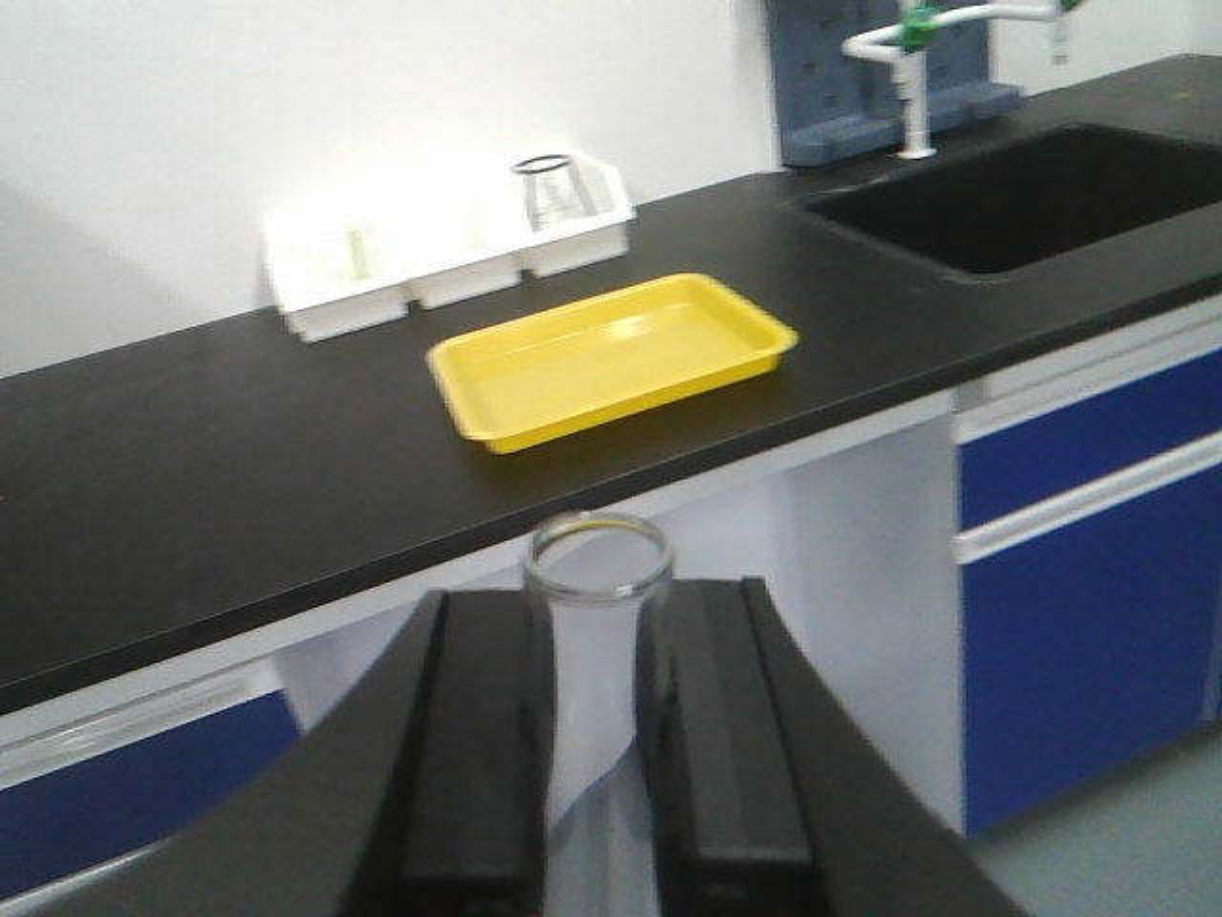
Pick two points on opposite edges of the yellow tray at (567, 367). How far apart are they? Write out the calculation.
True size ≈ 33.2 cm
Opposite edges: (447, 405), (759, 308)
Size in the image = √((759 − 447)² + (405 − 308)²) = 327 px
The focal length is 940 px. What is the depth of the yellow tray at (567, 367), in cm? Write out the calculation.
Depth = focal length × true size ÷ size in the image = 940 × 33.2 ÷ 327 = 95.4 cm
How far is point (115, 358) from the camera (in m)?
1.28
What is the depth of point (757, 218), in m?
1.32
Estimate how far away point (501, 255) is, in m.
1.21
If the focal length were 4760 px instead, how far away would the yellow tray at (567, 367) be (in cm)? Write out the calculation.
Depth = focal length × true size ÷ size in the image = 4760 × 33.2 ÷ 327 = 483.3 cm
